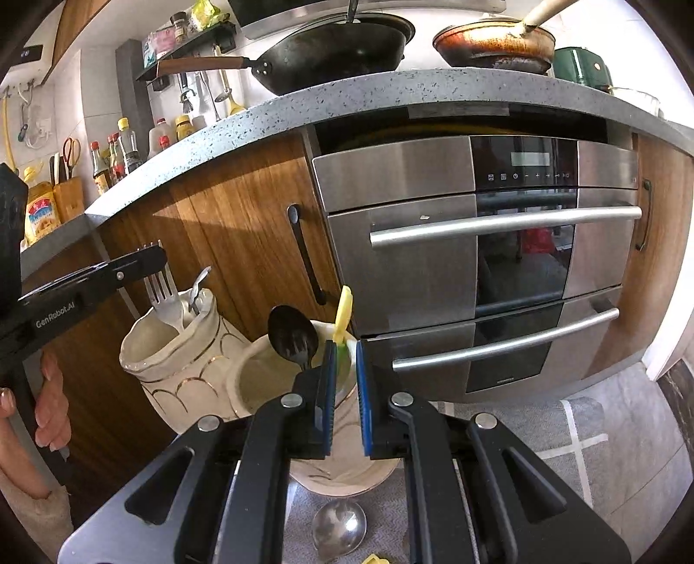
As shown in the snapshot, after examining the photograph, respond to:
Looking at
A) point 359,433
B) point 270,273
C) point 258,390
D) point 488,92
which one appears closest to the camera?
point 359,433

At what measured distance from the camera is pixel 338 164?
30.2 centimetres

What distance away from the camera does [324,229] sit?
34.9 centimetres

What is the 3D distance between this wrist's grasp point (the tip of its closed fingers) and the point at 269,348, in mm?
62

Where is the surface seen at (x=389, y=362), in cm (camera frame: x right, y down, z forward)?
(8.0, 13.7, 45.3)

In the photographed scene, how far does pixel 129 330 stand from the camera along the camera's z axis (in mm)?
440

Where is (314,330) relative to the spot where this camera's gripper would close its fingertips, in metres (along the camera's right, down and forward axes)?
(-0.019, -0.008, 0.034)

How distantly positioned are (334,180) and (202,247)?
0.751ft

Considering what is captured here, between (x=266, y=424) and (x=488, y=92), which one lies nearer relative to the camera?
(x=266, y=424)

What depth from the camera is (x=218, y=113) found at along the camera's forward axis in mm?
707

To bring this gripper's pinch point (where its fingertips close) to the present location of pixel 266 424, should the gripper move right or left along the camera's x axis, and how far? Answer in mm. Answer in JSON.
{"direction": "left", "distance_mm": 23}

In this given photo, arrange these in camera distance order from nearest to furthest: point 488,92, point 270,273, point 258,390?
point 258,390 → point 488,92 → point 270,273

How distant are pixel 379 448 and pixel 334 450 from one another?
0.070m

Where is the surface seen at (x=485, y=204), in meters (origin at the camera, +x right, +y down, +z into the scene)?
(0.189, -0.107, 0.309)

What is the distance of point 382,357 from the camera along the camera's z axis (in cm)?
44.8

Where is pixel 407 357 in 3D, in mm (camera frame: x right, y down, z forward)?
(111, 127, 444)

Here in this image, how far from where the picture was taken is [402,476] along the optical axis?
0.551 ft

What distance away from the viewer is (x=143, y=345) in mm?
152

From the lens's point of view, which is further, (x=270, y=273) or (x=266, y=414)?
(x=270, y=273)

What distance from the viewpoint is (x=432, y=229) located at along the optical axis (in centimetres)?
29.3

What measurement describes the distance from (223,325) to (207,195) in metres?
0.253

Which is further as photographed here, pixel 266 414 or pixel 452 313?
pixel 452 313

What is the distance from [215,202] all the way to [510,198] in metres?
0.409

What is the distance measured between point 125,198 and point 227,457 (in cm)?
43.8

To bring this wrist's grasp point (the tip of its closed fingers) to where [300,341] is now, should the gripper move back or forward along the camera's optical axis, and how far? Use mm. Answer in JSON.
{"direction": "forward", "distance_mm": 32}

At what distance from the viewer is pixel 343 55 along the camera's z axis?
0.357 metres

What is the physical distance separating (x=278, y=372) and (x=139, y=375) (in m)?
0.092
